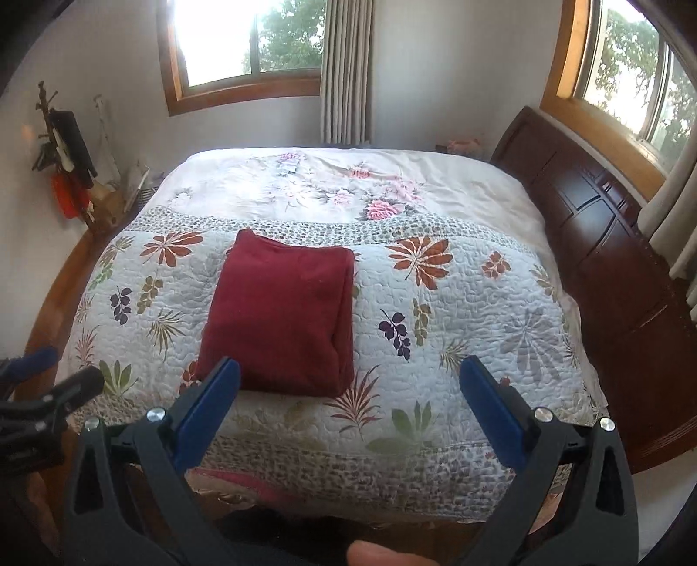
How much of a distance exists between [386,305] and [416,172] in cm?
91.0

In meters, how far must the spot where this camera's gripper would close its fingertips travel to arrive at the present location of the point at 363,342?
0.32

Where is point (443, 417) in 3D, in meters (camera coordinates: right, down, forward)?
(0.174, 0.249, 0.441)

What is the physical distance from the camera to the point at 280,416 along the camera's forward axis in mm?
366

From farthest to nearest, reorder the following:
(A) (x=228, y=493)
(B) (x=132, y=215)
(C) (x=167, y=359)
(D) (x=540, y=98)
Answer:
1. (B) (x=132, y=215)
2. (D) (x=540, y=98)
3. (A) (x=228, y=493)
4. (C) (x=167, y=359)

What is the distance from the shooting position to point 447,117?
1.63 metres

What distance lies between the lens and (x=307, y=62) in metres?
1.45

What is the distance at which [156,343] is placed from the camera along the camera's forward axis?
0.42 metres

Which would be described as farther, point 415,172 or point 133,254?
point 415,172

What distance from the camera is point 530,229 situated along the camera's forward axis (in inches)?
34.74

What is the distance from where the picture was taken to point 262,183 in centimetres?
112.3

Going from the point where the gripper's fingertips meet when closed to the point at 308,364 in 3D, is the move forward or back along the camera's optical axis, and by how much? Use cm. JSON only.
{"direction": "forward", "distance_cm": 22.8}

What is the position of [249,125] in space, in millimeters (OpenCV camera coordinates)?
(-815, -1294, 1724)

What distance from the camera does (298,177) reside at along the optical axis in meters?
1.14

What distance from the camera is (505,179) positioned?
102.2 cm

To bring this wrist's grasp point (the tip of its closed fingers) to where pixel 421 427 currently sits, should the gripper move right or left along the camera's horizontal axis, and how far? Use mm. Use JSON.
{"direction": "right", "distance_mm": 122}

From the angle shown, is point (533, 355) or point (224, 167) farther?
point (224, 167)

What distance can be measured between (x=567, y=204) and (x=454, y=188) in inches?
21.44

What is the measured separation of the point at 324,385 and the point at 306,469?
0.627 feet

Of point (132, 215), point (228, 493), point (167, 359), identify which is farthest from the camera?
point (132, 215)

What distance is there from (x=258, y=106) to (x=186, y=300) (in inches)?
72.84

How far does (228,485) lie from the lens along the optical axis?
46.3cm

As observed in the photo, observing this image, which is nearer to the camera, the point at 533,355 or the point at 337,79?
the point at 533,355

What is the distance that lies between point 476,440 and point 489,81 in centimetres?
218.7

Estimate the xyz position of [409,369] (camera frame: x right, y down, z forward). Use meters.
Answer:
(0.106, 0.151, 0.461)

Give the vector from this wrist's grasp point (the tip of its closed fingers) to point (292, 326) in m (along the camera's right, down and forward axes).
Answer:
(-0.088, 0.021, 0.250)

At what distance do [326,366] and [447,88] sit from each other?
2.02 meters
